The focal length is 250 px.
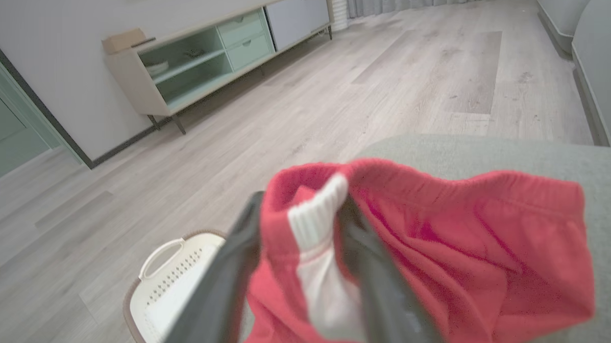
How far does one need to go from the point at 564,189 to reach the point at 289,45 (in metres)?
2.239

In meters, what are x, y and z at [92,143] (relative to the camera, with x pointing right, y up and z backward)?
(-1.212, 0.159, -1.371)

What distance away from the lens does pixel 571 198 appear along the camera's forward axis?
0.372ft

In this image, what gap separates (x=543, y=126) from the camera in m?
0.838

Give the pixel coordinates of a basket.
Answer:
(157, 285)

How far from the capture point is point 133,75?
4.286 feet

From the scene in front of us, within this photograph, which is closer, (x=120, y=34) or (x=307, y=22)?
(x=120, y=34)

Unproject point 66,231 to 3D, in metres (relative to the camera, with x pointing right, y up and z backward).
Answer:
(-0.985, -0.246, -0.968)

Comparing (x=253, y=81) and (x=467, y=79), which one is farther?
(x=253, y=81)

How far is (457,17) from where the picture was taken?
2237mm

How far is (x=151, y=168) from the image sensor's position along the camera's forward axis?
123.7 cm

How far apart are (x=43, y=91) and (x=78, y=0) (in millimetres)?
496

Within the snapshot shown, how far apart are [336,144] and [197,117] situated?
1.097 meters

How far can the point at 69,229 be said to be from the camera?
97.6 centimetres

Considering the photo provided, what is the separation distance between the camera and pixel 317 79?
1715 mm

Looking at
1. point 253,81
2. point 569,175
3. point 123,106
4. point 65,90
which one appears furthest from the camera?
point 253,81

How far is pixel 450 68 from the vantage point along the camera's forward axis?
4.546 ft

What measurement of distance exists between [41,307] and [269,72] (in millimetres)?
2008
